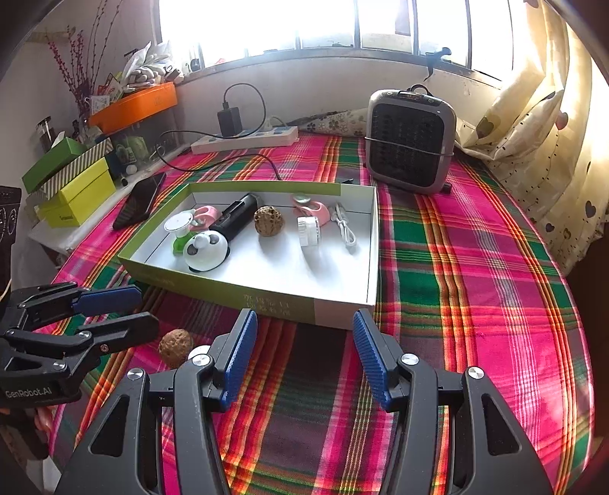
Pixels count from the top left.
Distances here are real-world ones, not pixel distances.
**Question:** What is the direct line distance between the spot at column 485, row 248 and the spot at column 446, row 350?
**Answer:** 14.5 centimetres.

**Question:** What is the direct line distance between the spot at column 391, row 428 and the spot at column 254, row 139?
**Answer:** 51.4 centimetres.

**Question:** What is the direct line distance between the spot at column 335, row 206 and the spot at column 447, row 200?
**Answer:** 16.8 centimetres.

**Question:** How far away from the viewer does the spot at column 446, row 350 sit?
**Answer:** 13.8 centimetres.

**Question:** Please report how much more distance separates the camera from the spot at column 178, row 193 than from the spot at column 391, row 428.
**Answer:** 15.8 centimetres.

